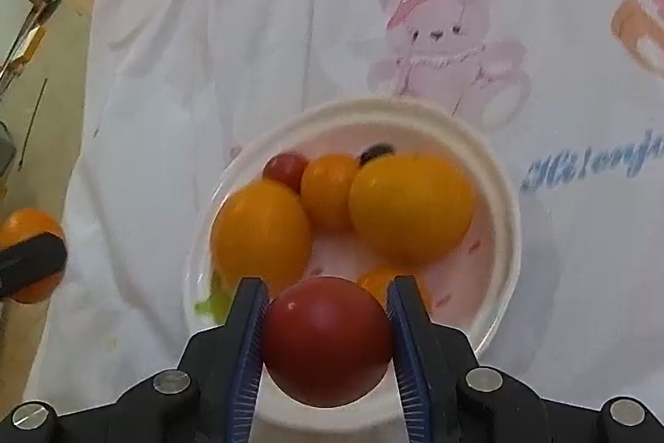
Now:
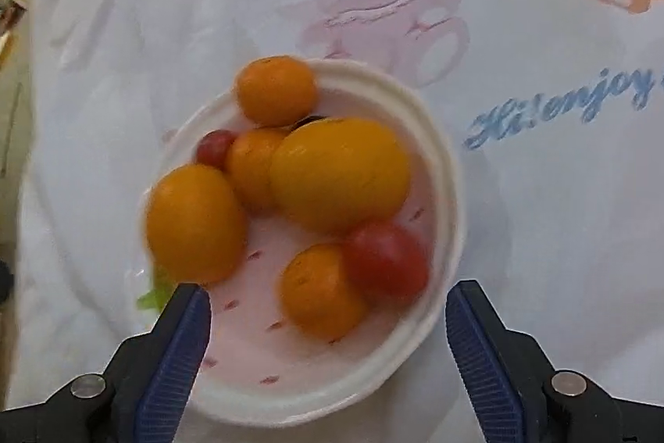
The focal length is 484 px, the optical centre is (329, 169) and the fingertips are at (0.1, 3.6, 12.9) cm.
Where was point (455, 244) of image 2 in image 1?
[511, 276]
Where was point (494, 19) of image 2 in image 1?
[554, 77]
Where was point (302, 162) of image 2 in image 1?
[379, 192]
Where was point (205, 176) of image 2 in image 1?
[279, 194]
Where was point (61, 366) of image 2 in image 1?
[103, 361]
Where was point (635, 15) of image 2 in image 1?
out of view
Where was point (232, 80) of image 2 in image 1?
[301, 106]
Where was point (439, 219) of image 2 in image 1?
[496, 253]
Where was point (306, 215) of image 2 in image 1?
[378, 239]
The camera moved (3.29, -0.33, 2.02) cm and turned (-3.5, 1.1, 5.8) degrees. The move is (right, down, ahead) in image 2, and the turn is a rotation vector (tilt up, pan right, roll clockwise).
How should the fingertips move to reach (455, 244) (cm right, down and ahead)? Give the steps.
In image 1: (511, 276)
Lens distortion: too large to triangulate
Depth ~ 19.1 cm
Right of the camera ~ 5.2 cm
Down from the camera ~ 3.0 cm
Offset = (right, down, depth) - fingertips = (5.2, 3.0, 19.1) - (0.1, 3.6, 12.9) = (5.1, -0.6, 6.2) cm
Is that point where the fingertips would close? no
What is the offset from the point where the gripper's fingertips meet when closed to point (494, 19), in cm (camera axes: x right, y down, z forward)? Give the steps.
In image 1: (554, 77)
Lens distortion: too large to triangulate
Depth ~ 23.6 cm
Right of the camera ~ 8.8 cm
Down from the camera ~ -7.9 cm
Offset = (right, down, depth) - fingertips = (8.8, -7.9, 23.6) - (0.1, 3.6, 12.9) = (8.7, -11.5, 10.7) cm
Is that point where the fingertips would close? no
